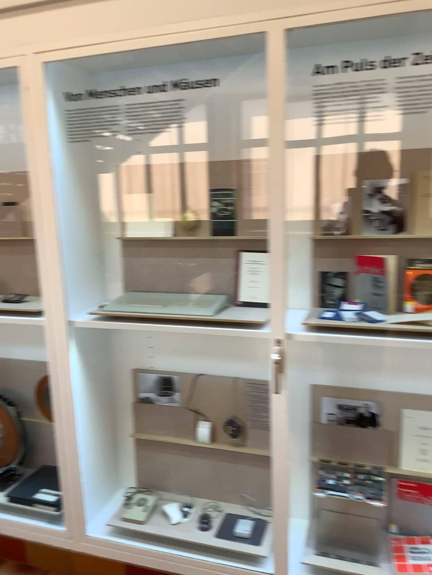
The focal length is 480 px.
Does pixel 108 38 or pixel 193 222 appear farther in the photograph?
pixel 193 222

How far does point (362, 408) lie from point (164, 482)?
3.34ft

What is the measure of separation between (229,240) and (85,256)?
2.19 ft

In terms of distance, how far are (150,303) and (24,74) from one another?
3.22 ft

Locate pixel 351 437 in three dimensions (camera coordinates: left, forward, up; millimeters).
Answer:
(-569, 2000, -658)

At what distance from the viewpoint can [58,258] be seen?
1.88 meters

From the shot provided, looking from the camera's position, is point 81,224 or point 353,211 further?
point 81,224

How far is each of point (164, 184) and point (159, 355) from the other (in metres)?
0.78

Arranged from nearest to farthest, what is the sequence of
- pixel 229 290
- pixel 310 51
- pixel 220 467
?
pixel 310 51, pixel 229 290, pixel 220 467

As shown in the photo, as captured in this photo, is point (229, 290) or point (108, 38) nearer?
point (108, 38)

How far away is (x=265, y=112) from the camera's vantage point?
1752 mm

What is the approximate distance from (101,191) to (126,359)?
0.80 meters

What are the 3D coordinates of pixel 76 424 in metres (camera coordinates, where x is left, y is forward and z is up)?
(0.61, 2.10, -0.63)

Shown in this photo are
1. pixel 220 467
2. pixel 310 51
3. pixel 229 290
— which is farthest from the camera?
pixel 220 467

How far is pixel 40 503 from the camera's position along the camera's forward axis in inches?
86.5

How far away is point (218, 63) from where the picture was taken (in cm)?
190

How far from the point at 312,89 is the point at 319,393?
1225mm

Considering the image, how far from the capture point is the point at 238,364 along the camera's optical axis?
81.2 inches

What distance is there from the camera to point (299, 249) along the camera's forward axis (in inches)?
75.6

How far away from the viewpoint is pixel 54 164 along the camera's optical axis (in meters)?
1.89

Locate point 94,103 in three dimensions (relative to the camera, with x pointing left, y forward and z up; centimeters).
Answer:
(52, 208, 78)

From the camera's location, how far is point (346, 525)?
6.80 ft

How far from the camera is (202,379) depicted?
84.9 inches
